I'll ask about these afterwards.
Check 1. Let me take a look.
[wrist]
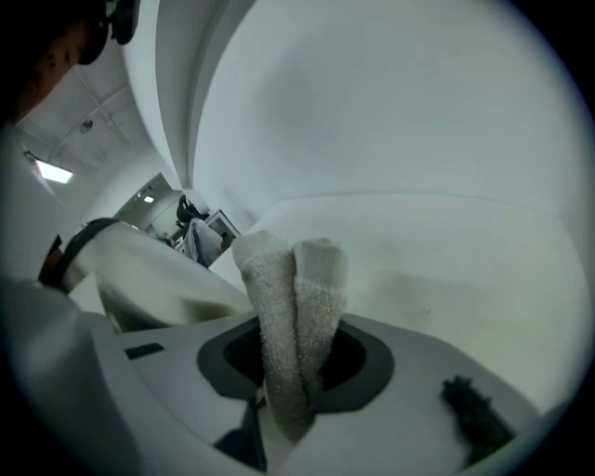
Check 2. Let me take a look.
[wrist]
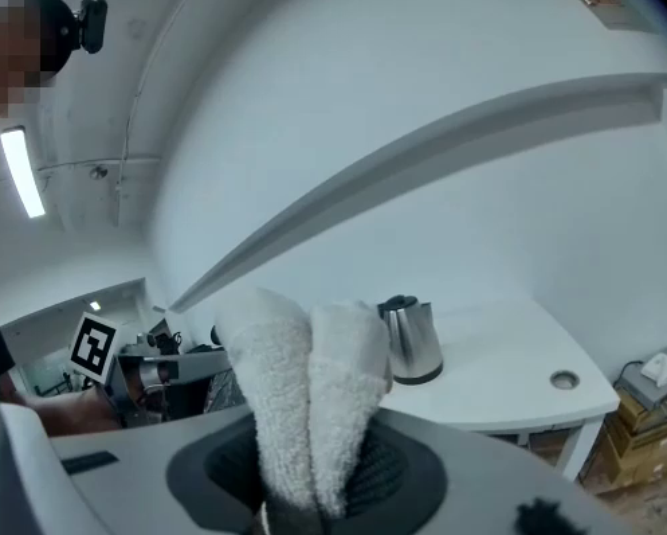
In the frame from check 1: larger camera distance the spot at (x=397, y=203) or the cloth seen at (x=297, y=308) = The spot at (x=397, y=203)
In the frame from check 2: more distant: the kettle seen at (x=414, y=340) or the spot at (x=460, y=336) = The spot at (x=460, y=336)
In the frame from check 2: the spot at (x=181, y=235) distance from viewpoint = 1691 millimeters
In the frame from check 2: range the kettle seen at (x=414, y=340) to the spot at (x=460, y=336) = 278 millimeters
